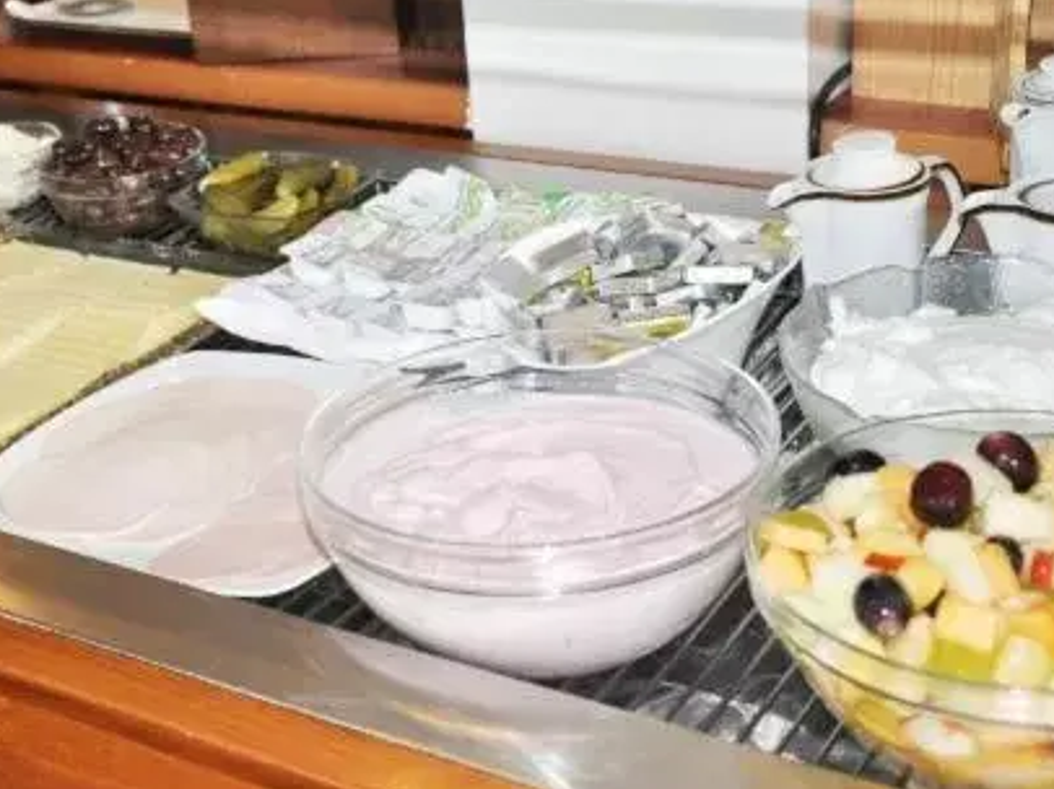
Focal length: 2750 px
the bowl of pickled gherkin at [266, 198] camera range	2.07 metres
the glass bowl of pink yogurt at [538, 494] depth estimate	1.60 metres
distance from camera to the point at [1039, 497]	1.51 metres
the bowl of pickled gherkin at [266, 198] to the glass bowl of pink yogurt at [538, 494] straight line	0.55 metres
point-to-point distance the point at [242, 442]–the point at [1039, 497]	0.53 metres
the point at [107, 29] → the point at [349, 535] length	1.07 metres
